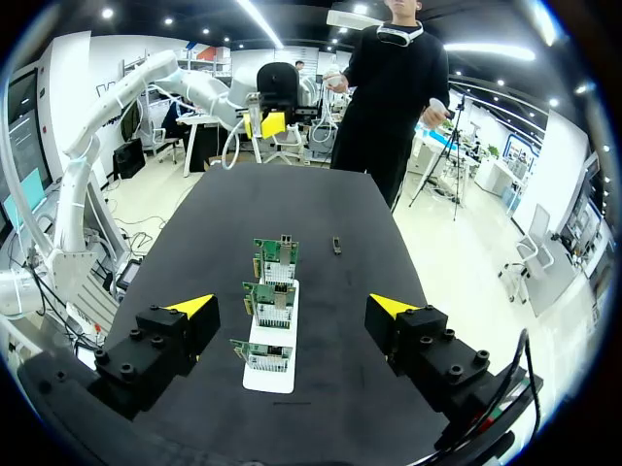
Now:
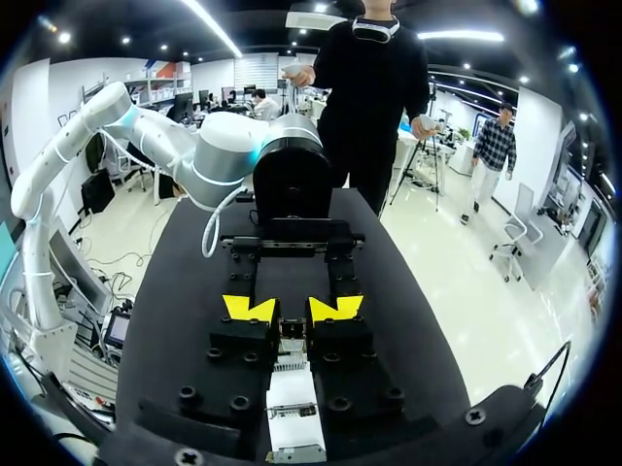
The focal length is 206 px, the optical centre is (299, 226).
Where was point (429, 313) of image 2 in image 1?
[414, 280]
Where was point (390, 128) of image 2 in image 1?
[406, 124]
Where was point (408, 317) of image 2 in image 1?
[393, 279]
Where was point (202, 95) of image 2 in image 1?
hidden
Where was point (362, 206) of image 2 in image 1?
[369, 185]
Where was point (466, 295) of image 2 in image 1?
[468, 305]
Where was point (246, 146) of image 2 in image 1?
hidden
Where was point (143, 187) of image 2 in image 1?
[174, 160]
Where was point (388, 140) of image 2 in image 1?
[404, 135]
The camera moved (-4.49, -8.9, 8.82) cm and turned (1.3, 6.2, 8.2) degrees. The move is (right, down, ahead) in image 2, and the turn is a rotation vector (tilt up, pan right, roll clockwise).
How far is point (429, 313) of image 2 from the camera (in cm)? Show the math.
Match in image 1: (414, 280)
Lens distortion: too large to triangulate
Depth ≈ 35.6 cm
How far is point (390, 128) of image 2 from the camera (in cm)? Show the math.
Match in image 1: (406, 124)
Lens distortion: too large to triangulate
Depth ≈ 72.1 cm
